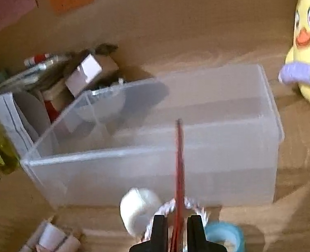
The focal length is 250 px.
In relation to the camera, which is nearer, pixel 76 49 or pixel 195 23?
pixel 195 23

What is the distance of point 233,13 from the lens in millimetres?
375

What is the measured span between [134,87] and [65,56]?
0.185 metres

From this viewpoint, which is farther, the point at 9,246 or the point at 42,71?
the point at 42,71

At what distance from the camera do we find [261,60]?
0.404m

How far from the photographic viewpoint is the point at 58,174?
24.8 cm

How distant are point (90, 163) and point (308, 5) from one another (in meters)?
0.311

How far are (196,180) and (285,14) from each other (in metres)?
0.325

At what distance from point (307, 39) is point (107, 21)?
1.069 ft

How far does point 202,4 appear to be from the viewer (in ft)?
1.247

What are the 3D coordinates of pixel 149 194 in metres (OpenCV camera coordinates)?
(-0.005, 0.059, 0.212)

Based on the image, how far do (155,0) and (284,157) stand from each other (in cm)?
31.7

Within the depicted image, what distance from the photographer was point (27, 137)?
15.14 inches

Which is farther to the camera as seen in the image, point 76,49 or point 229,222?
point 76,49

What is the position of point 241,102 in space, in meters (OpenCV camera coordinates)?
(0.114, -0.033, 0.322)

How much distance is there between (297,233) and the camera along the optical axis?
0.169 metres

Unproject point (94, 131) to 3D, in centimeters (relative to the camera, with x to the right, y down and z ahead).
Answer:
(-9.2, 0.7, 38.0)

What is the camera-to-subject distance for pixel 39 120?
40.2 centimetres

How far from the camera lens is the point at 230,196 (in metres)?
0.209

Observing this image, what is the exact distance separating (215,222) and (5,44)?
1.810 ft

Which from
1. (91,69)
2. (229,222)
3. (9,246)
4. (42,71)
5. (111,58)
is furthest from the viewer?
(111,58)

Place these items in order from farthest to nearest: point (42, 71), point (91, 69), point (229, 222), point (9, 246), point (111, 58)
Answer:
1. point (111, 58)
2. point (91, 69)
3. point (42, 71)
4. point (9, 246)
5. point (229, 222)

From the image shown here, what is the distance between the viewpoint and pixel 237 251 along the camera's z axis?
0.161 metres
